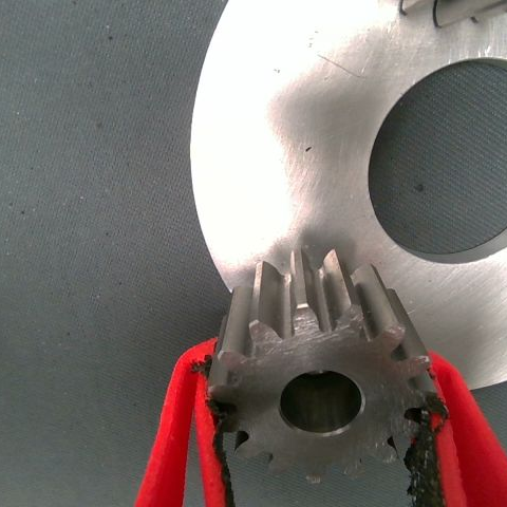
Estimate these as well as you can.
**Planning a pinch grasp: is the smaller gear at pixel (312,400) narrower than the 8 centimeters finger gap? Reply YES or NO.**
YES

